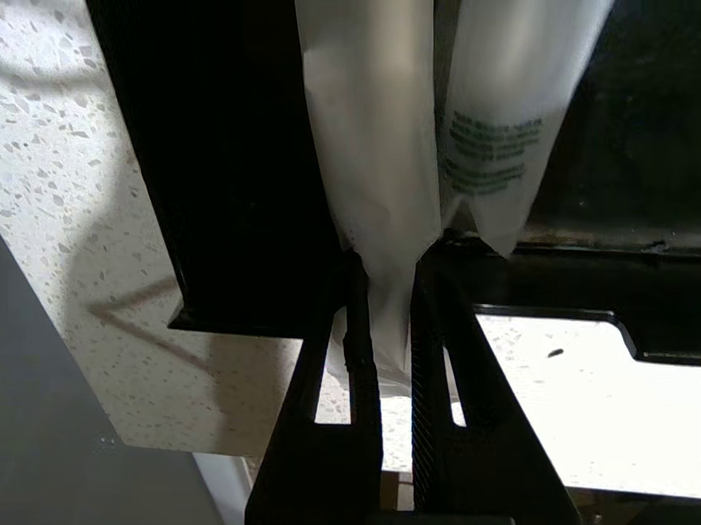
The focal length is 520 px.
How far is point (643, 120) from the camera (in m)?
0.142
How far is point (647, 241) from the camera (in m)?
0.160
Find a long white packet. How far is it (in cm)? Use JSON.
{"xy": [525, 40], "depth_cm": 10.4}
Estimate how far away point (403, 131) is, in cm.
11.2
